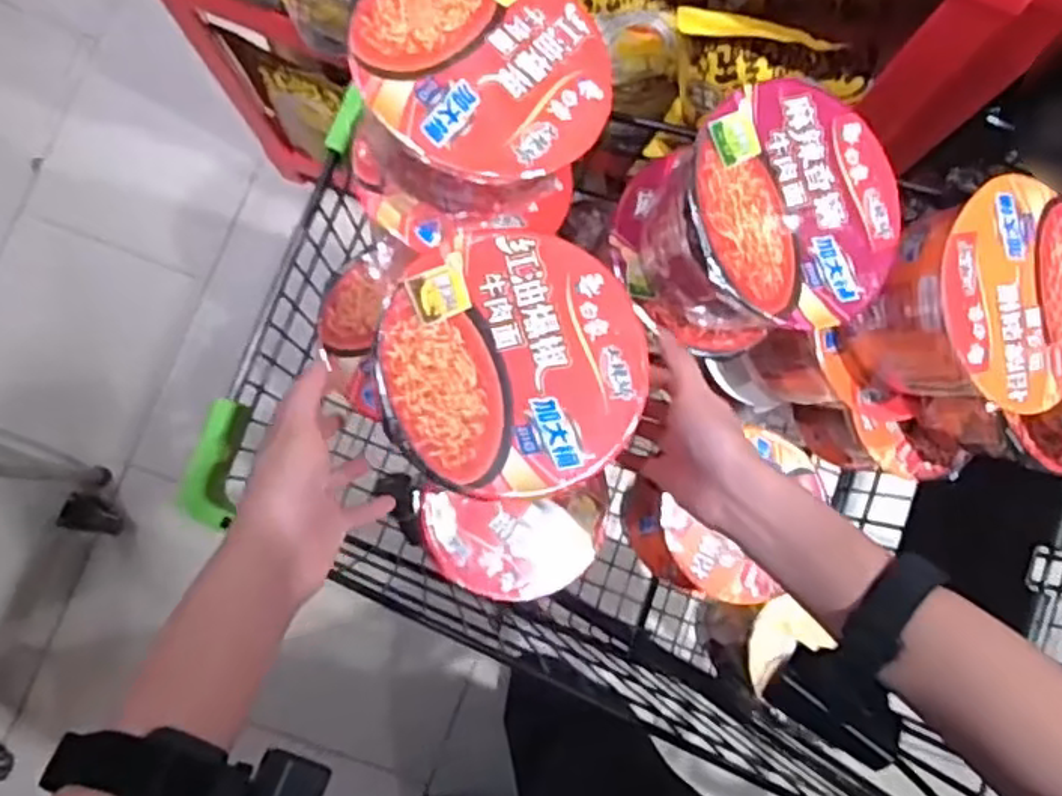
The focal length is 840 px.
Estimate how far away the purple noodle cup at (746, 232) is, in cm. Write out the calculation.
Edges: (638, 223), (902, 223)
Physical size ≈ 17.5 cm
Size in pixels = 902 − 638 = 264 px
Depth = focal length × physical size ÷ size in pixels = 840 × 17.5 ÷ 264 = 55.7 cm
